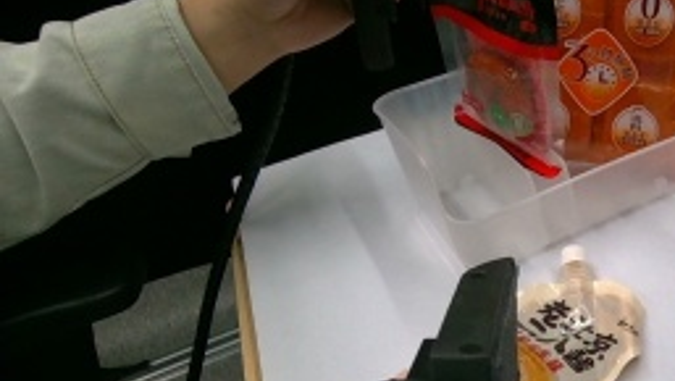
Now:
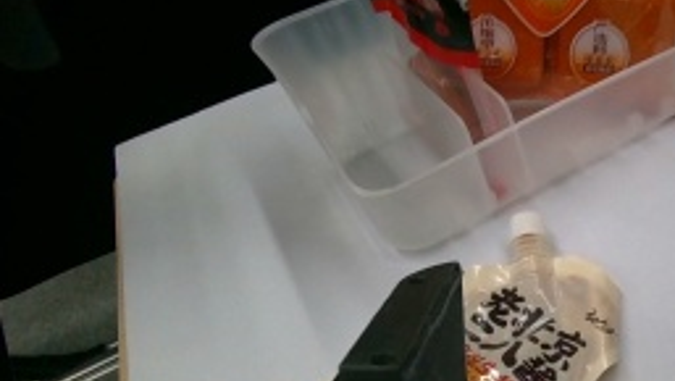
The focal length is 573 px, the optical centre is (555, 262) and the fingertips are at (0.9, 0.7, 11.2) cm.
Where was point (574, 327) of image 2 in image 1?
[608, 331]
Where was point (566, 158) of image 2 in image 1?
[605, 208]
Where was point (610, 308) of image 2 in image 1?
[636, 318]
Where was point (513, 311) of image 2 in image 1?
[562, 317]
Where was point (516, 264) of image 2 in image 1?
[564, 283]
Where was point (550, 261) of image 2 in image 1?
[591, 283]
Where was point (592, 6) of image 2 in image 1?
[631, 94]
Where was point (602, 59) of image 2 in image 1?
[637, 134]
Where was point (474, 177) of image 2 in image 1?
[534, 217]
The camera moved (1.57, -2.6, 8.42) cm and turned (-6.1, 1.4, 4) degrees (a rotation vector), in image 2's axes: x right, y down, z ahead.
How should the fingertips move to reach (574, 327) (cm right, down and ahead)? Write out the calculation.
Match in image 1: (608, 331)
Lens distortion: small
Corrected for the turn = (608, 331) rotated by (6.1, -1.4, -4) degrees = (596, 266)
Disparity in y = 266 − 327 = -61 px
Pixels from centre = 266 − 262 = 4 px
Depth = (focal length × move down − pixels from centre × move ahead) / disparity = (573 × (-2.6) − 4 × 8.42) / (-61) = (-1489.8 − 33.68) / (-61) = -1523.48 / (-61) = 25.0 cm
Right of the camera = (x − centre x) × depth / focal length = (574 − 555) × 25.0 / 573 = 0.8 cm
Down from the camera = (y − centre y) × depth / focal length = (327 − 262) × 25.0 / 573 = 2.8 cm
From the fingertips = (right, down, depth) − fingertips = (0.8, 2.8, 25.0) − (0.9, 0.7, 11.2) = (-0.1, 2.1, 13.8) cm
Between the fingers? no
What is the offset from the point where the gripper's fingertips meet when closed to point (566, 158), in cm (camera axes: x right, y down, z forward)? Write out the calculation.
Match in image 1: (605, 208)
Lens distortion: small
Corrected for the turn = (605, 208) rotated by (6.1, -1.4, -4) degrees = (586, 143)
Disparity in x = 586 − 566 = 20 px
Pixels from centre = 586 − 555 = 31 px
Depth = (focal length × move right − pixels from centre × move ahead) / disparity = (573 × 1.57 − 31 × 8.42) / 20 = (899.61 − 261.02) / 20 = 638.59 / 20 = 31.9 cm
Right of the camera = (x − centre x) × depth / focal length = (566 − 555) × 31.9 / 573 = 0.6 cm
Down from the camera = (y − centre y) × depth / focal length = (158 − 262) × 31.9 / 573 = -5.8 cm
From the fingertips = (right, down, depth) − fingertips = (0.6, -5.8, 31.9) − (0.9, 0.7, 11.2) = (-0.3, -6.5, 20.7) cm
Between the fingers? no
